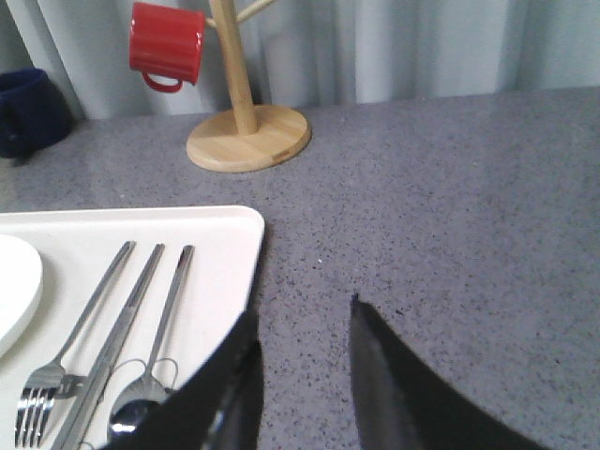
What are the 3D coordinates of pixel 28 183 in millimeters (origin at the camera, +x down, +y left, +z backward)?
(-35, 307, -532)

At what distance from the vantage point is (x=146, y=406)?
28.1 centimetres

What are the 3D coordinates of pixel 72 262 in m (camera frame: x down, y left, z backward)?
(0.043, 0.198, -0.410)

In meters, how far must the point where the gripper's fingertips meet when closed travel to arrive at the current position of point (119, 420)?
0.22

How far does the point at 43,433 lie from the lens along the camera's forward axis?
286 mm

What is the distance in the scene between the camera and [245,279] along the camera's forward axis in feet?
1.22

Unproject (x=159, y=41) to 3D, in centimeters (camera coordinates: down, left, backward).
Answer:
(-16.4, 13.1, -44.3)

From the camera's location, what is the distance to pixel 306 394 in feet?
0.94

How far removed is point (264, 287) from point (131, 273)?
11.8 cm

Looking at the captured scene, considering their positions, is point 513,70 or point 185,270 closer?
point 185,270

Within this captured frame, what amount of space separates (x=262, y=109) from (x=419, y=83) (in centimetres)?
20.8

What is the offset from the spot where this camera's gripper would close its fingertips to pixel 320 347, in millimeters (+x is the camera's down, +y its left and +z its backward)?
(58, -13, -197)

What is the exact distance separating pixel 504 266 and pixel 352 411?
16.8 centimetres

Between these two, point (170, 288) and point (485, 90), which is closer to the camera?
point (170, 288)

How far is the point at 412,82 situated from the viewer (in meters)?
0.60

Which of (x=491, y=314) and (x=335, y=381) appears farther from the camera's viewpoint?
(x=491, y=314)

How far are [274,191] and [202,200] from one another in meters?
0.07

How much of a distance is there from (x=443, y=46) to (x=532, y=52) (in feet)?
0.36

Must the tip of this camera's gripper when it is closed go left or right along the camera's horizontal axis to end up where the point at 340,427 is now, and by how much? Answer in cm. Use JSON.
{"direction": "right", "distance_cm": 2.2}

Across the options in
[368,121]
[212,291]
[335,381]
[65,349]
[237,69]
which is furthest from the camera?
[368,121]

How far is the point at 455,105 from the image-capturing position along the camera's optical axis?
578mm

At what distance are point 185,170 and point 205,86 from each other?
16.1cm

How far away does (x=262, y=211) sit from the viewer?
1.460 feet

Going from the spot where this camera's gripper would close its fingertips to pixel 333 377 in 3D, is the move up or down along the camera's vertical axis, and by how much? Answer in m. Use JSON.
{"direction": "down", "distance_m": 0.072}

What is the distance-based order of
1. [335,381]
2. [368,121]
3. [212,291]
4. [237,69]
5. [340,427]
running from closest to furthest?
[340,427]
[335,381]
[212,291]
[237,69]
[368,121]

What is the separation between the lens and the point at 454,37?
0.56m

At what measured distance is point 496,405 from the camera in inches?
10.64
